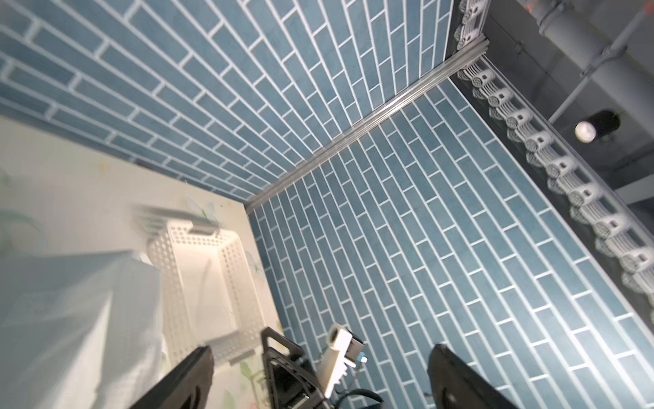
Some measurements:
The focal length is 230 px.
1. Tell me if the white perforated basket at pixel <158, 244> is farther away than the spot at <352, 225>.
nope
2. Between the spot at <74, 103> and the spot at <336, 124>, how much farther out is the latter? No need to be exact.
About 37 centimetres further away.
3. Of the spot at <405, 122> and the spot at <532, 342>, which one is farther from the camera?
The spot at <405, 122> sits farther back.
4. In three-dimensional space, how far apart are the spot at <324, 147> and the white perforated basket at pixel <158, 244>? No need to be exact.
Best guess: 62 centimetres.
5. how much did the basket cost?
the photo doesn't show a price, so i can't tell what it cost.
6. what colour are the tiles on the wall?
blue-grey
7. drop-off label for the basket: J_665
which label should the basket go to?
the basket should go to J_665.
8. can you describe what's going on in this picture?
it's a tilted view of a surface with a faint leafy pattern, with a white basket sitting on it next to a tiled wall. dark gripper parts poke in from the bottom edge, and a blurry pale shape fills the lower left. up in the top right there's a scalloped trim and a dark area with pipes.
